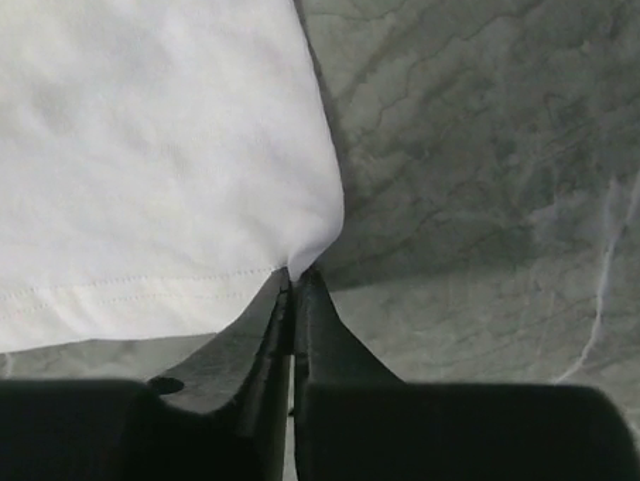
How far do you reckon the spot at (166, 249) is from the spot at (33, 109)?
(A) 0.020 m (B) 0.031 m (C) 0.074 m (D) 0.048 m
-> (D)
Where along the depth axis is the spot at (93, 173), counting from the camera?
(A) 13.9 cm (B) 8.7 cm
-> (A)
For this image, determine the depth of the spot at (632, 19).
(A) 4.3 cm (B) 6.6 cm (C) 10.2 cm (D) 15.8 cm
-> (C)
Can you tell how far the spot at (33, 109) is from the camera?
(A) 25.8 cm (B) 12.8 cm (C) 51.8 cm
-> (B)
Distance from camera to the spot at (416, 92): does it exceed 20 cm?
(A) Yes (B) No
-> (B)
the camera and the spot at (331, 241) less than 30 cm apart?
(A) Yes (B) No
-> (A)
